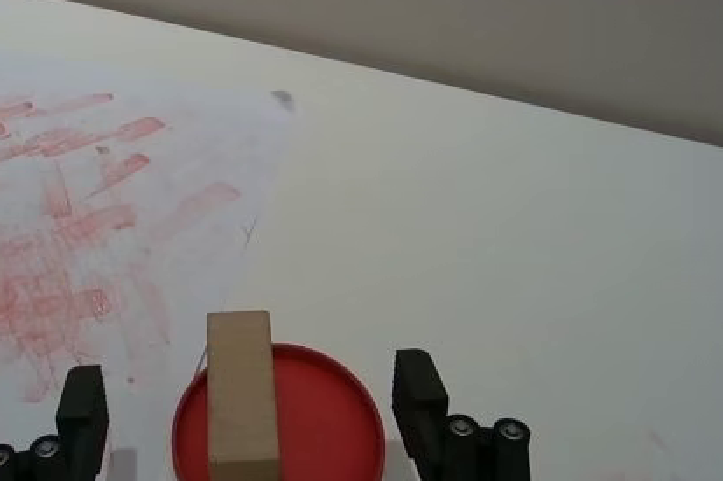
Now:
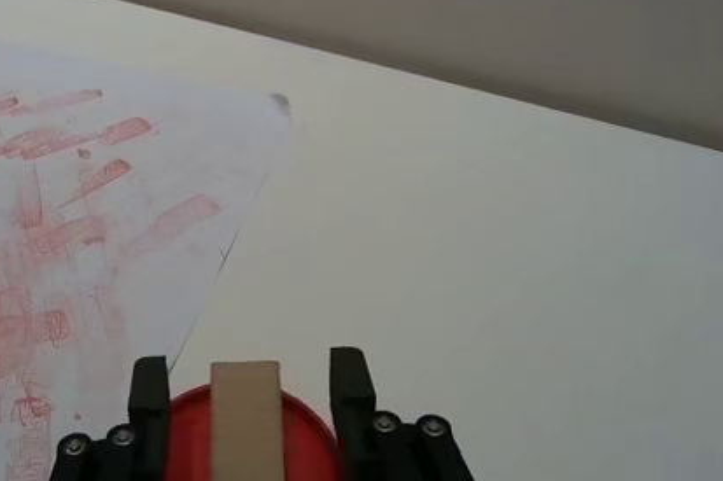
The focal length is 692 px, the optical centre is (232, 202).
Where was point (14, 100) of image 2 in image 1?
[29, 105]
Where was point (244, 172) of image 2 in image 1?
[256, 161]
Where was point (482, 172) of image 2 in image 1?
[469, 153]
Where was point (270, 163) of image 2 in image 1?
[279, 152]
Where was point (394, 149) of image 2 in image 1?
[390, 137]
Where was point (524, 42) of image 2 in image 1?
[496, 40]
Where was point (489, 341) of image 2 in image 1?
[492, 296]
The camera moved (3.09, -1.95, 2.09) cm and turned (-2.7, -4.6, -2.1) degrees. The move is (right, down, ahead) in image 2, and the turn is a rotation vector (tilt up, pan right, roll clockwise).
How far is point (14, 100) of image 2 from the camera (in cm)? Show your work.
Same point in image 1: (29, 105)
Lens distortion: small
Without the rotation = (29, 105) rotated by (2.7, 4.6, 2.1) degrees = (91, 67)
Shift in x = 91 - 14 = 77 px
Pixels from centre = 91 - 232 = -141 px
Depth = (focal length · move right - pixels from centre · move ahead) / shift = (692 · 3.09 - (-141) · 2.09) / 77 = (2138.28 - (-294.69)) / 77 = 2432.97 / 77 = 31.6 cm
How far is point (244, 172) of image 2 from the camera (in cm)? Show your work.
Same point in image 1: (256, 161)
Lens distortion: small
Without the rotation = (256, 161) rotated by (2.7, 4.6, 2.1) degrees = (314, 130)
Shift in x = 314 - 244 = 70 px
Pixels from centre = 314 - 232 = 82 px
Depth = (focal length · move right - pixels from centre · move ahead) / shift = (692 · 3.09 - 82 · 2.09) / 70 = (2138.28 - 171.38) / 70 = 1966.9 / 70 = 28.1 cm
